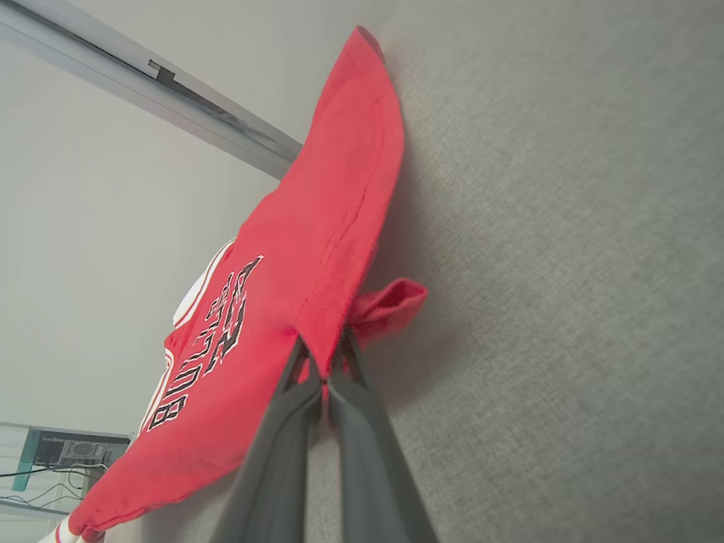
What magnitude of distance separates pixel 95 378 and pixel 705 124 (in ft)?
3.257

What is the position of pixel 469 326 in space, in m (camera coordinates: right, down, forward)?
(0.040, 0.021, 0.143)

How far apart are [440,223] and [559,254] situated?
5.3cm

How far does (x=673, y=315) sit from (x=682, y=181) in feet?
0.124

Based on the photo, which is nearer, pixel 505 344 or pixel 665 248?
pixel 665 248

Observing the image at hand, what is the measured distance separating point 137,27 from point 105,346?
627 mm

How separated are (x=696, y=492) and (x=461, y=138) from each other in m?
0.147

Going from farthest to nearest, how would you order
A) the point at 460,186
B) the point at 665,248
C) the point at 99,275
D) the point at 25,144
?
the point at 99,275 > the point at 25,144 > the point at 460,186 > the point at 665,248

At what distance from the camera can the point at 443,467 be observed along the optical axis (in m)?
0.133

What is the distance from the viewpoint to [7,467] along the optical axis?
923 millimetres

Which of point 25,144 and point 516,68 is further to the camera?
point 25,144

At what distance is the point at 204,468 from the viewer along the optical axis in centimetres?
16.5

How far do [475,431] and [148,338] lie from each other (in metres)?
0.824

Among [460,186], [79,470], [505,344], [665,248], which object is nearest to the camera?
[665,248]

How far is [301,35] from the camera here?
492 millimetres

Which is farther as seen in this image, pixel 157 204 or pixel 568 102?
pixel 157 204

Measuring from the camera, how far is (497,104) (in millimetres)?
169

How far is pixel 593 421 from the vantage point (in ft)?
0.356

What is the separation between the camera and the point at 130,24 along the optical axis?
0.429 metres

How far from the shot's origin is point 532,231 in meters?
0.137

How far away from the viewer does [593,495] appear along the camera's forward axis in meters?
0.104

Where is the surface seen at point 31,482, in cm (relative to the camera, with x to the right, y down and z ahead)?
(-102.9, 66.3, 101.5)

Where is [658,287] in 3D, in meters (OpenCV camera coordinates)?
(0.080, 0.004, 0.107)
